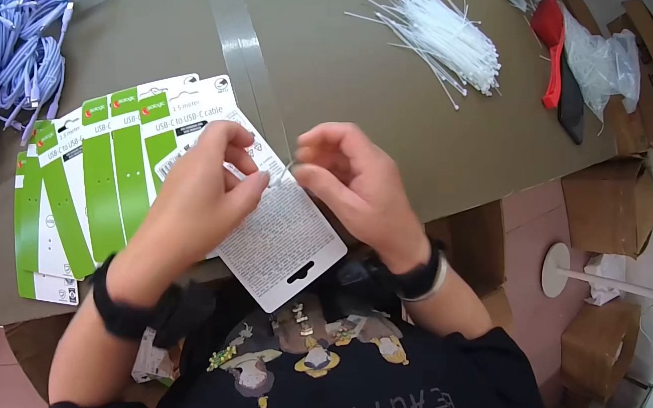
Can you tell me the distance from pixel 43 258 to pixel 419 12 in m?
0.550

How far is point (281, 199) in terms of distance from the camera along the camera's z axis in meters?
0.286

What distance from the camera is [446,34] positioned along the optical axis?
339mm

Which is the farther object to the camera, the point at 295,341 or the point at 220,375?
the point at 295,341

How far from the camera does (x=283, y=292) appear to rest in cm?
28.2

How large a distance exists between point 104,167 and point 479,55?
476 mm

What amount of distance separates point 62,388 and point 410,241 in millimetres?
322

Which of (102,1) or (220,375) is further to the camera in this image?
(102,1)

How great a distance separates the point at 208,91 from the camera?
0.284 meters

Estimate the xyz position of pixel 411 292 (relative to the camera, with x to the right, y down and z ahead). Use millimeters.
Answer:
(85, 83, 284)

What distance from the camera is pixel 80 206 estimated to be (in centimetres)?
24.3

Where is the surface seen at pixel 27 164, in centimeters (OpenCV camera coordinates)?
(-33.5, -5.6, 22.4)

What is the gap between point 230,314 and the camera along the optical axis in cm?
33.6

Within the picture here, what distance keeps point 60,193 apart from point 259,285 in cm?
24.1

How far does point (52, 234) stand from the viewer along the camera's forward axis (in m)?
0.233

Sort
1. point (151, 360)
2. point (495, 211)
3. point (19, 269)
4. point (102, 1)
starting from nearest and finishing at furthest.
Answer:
point (19, 269), point (102, 1), point (151, 360), point (495, 211)

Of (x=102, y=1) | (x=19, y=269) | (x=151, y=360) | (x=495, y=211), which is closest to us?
(x=19, y=269)

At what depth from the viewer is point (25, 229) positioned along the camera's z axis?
8.72 inches

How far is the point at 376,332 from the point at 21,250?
40.5 cm

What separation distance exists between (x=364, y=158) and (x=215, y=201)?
114mm

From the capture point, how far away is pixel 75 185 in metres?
0.243

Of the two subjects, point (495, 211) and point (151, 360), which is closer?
point (151, 360)

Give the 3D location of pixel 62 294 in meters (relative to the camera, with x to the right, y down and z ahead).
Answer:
(-0.288, 0.097, 0.235)
